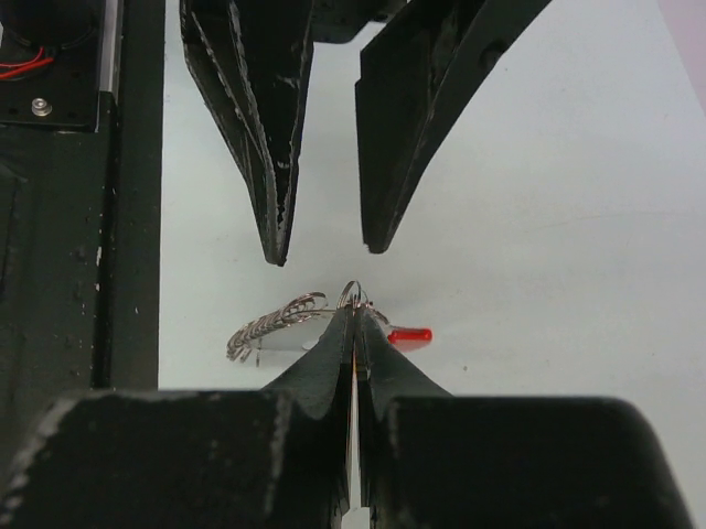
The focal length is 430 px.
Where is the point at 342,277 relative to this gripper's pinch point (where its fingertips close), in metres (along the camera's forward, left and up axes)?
(0.225, 0.012, 0.009)

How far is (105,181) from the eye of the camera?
343mm

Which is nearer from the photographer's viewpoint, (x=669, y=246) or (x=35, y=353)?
(x=35, y=353)

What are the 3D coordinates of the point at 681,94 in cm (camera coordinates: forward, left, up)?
(59.9, -45.4, 24.4)

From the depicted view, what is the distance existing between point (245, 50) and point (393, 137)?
0.056 m

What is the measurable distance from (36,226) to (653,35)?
0.803 m

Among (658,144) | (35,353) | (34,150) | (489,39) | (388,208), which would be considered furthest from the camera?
(658,144)

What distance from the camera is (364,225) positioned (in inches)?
6.41

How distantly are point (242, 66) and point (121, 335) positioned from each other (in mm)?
274

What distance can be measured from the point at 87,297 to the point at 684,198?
0.650 meters

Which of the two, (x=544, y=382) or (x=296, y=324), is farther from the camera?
(x=544, y=382)

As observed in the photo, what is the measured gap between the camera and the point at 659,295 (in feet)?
1.531

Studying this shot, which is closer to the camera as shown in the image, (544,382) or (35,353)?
(35,353)

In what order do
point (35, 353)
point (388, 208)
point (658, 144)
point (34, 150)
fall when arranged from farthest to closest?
1. point (658, 144)
2. point (34, 150)
3. point (35, 353)
4. point (388, 208)

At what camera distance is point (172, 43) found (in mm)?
405

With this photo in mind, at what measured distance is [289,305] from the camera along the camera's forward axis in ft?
1.122

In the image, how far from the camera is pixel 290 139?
120 millimetres

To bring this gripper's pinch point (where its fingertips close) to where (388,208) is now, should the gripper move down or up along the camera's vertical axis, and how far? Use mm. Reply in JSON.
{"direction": "up", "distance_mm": 37}

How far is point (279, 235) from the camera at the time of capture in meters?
0.141

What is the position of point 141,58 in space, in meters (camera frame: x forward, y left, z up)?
(0.393, 0.199, 0.193)

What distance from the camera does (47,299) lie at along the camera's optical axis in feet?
0.996

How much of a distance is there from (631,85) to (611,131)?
0.331 ft

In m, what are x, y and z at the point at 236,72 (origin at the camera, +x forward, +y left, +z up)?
(0.116, 0.033, 0.053)

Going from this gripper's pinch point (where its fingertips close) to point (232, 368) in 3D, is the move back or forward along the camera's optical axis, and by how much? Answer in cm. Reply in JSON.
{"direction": "forward", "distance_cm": 17.7}

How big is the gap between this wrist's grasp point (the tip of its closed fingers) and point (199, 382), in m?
0.215

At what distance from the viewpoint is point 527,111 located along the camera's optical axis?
0.504m

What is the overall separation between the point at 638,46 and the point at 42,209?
0.751 metres
